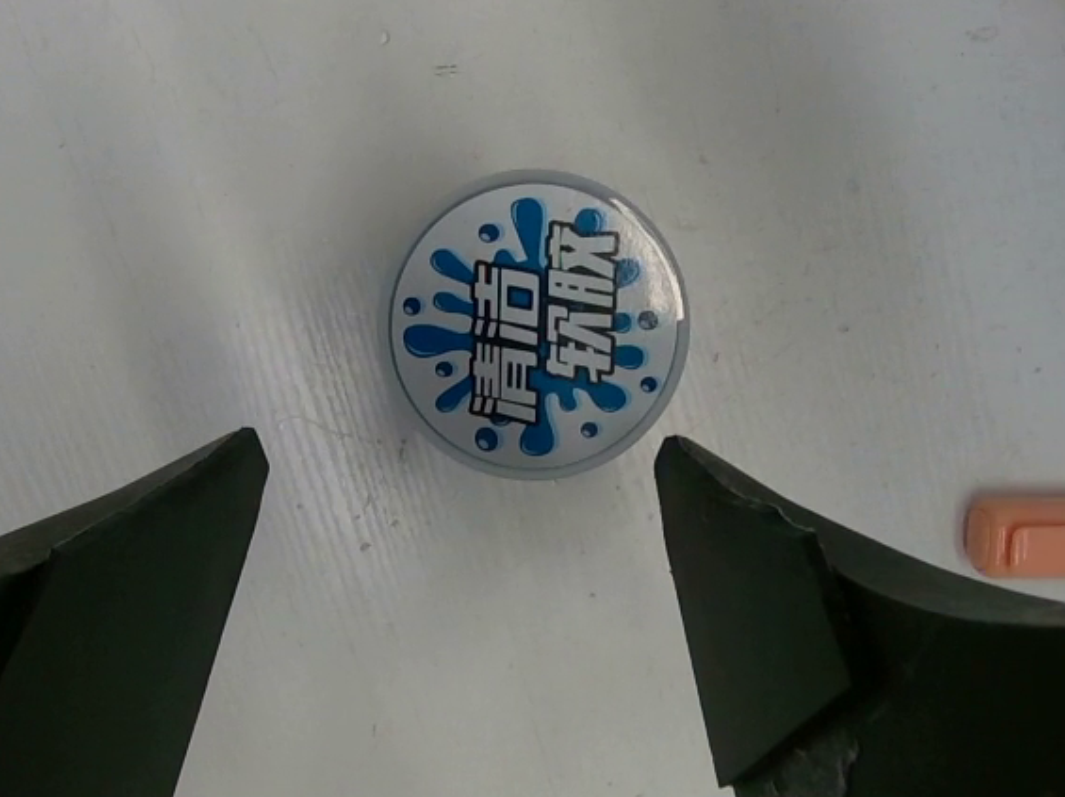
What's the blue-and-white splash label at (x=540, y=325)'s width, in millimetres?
Maybe 60 mm.
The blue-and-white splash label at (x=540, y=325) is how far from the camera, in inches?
Around 5.9 in.
